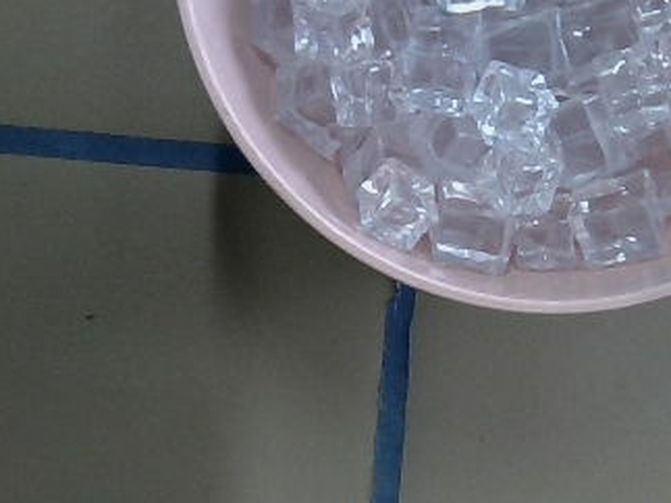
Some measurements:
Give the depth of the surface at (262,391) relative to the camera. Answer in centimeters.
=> About 34.6 centimeters.
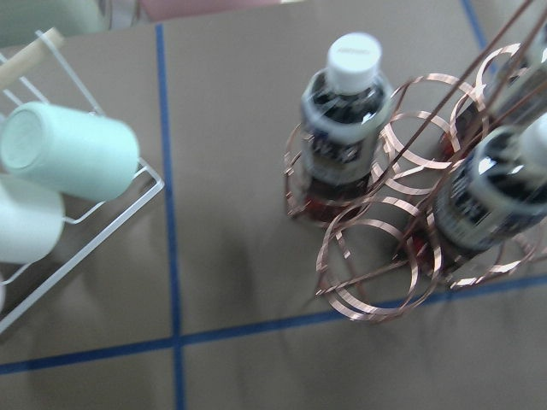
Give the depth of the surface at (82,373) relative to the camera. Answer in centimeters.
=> About 37.8 centimeters.
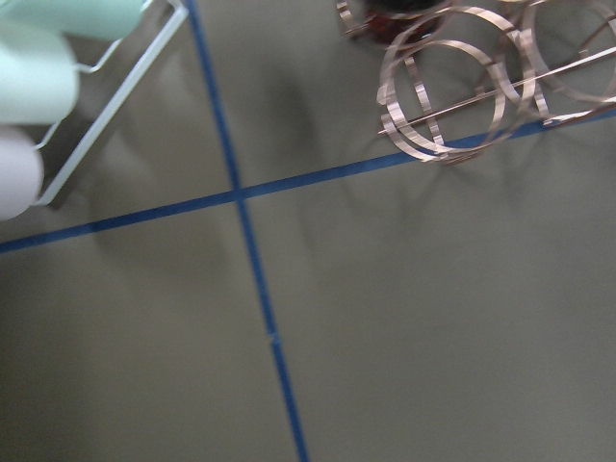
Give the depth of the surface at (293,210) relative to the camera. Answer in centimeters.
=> About 39.9 centimeters.
